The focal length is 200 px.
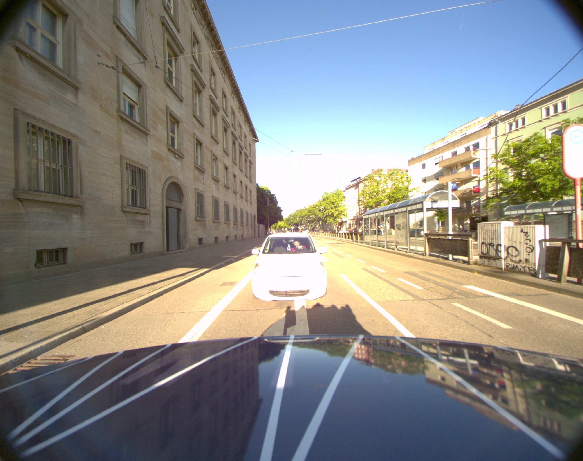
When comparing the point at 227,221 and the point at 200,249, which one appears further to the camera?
the point at 227,221

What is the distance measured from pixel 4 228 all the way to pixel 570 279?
13.7 metres

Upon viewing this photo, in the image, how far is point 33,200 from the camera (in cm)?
579

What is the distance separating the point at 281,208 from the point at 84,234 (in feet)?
181

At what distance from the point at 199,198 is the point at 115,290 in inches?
459

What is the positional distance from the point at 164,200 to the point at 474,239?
569 inches

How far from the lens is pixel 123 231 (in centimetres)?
897

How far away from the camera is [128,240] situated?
9237 millimetres

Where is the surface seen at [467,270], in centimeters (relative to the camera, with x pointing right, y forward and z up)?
(593, 692, -125)

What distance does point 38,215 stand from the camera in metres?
5.98

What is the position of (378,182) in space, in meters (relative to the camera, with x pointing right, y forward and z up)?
(17.12, 40.92, 10.02)

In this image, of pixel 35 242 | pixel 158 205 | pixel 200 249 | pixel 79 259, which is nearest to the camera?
pixel 35 242

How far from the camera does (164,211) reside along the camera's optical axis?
11.8 metres

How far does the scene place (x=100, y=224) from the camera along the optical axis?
7.92m

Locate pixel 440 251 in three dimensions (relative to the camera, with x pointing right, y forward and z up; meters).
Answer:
(6.20, 8.60, -0.79)

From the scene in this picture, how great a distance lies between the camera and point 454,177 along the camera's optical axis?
106 feet

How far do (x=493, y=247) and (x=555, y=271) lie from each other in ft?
4.80

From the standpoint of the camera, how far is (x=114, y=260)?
8475 millimetres

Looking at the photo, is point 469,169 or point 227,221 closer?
point 227,221

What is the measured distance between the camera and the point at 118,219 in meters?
8.74

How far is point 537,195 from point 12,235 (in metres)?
35.9

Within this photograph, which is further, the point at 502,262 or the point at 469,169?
the point at 469,169

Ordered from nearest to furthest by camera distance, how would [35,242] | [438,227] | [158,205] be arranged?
[35,242] < [158,205] < [438,227]
